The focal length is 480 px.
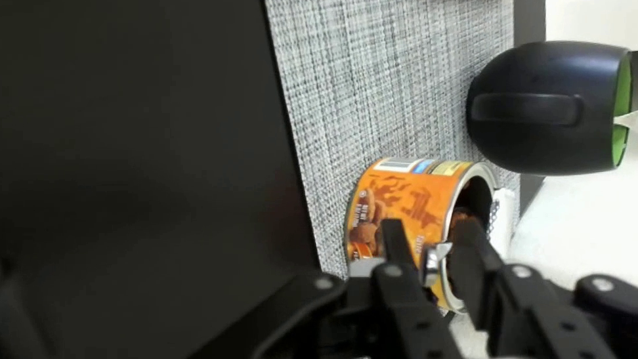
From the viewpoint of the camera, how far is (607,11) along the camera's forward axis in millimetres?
596

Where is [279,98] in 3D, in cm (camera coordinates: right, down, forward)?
(-1.8, -3.7, 22.4)

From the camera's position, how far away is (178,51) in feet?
0.59

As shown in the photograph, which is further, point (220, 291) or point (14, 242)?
point (220, 291)

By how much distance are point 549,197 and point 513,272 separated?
51.9cm

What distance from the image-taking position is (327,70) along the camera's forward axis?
24.8 centimetres

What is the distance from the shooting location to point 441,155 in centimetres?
36.2

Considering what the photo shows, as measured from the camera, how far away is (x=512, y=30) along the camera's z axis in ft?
1.50

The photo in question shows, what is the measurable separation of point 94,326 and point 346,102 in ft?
0.54

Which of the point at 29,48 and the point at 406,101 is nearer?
the point at 29,48

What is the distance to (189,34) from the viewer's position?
0.18 meters

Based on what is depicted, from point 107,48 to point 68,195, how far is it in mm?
49

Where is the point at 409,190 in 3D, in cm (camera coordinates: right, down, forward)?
(4.9, 0.6, 25.5)

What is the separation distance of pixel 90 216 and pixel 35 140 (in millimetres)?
29

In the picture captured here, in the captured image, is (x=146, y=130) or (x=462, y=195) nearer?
(x=146, y=130)

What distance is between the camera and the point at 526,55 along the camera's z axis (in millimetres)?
355

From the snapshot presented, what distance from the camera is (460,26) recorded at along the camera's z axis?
1.194ft

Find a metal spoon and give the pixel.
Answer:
(432, 266)
